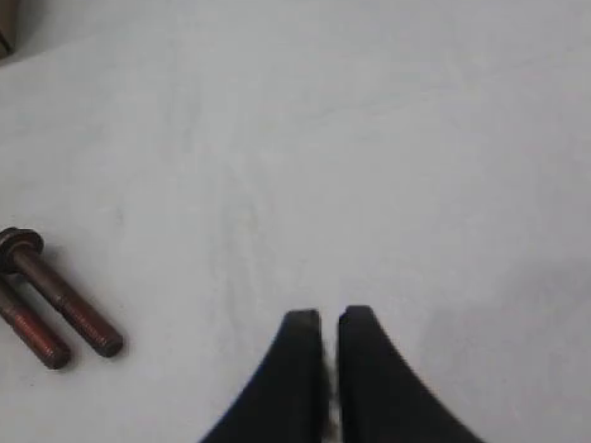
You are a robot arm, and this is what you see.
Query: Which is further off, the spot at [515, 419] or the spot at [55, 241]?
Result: the spot at [55, 241]
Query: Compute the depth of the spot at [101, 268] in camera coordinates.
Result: approximately 247 millimetres
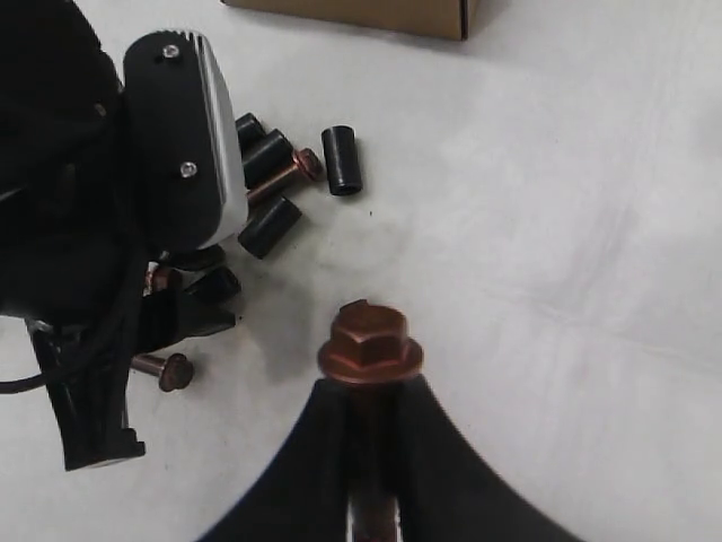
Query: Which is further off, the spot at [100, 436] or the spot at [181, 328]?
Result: the spot at [181, 328]
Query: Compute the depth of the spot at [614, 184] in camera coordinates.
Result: approximately 265 millimetres
